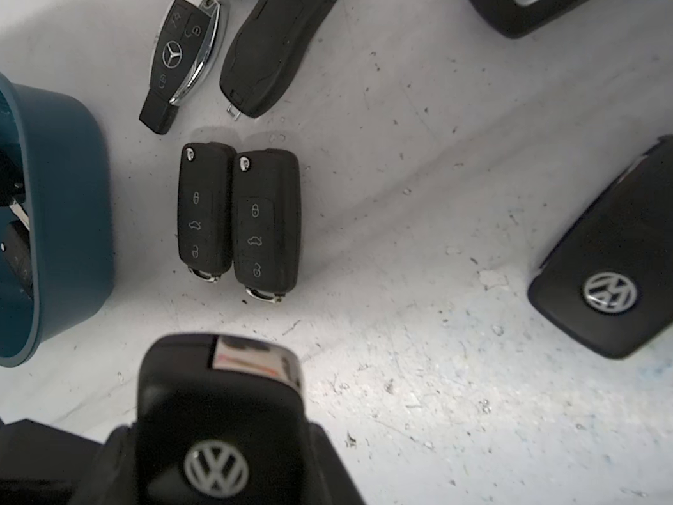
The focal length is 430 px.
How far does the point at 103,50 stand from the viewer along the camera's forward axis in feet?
0.779

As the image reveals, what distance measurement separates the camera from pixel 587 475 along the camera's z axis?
190 mm

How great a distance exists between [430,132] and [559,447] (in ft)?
0.383

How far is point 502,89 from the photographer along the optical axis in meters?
0.174

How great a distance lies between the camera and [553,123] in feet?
0.563

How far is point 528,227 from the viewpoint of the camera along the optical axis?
0.591ft

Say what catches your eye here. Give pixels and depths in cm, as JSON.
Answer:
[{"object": "black VW car key", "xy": [218, 457], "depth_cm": 8.2}, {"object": "storage box", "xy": [80, 192], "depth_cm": 22.2}]

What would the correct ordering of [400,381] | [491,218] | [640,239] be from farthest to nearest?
[400,381]
[491,218]
[640,239]

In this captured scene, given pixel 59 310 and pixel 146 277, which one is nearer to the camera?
pixel 59 310

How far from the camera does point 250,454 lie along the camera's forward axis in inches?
3.27

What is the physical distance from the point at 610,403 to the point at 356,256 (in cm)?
9.5

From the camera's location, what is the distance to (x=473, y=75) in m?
0.176

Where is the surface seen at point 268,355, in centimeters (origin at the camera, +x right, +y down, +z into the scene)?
(-1.4, 1.9, 8.9)

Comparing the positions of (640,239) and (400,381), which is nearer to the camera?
(640,239)

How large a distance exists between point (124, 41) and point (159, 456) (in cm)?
23.6

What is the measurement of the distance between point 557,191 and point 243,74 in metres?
0.128

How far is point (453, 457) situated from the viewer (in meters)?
0.206

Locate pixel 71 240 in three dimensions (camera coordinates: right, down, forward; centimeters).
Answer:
(-15.0, -0.5, 21.6)
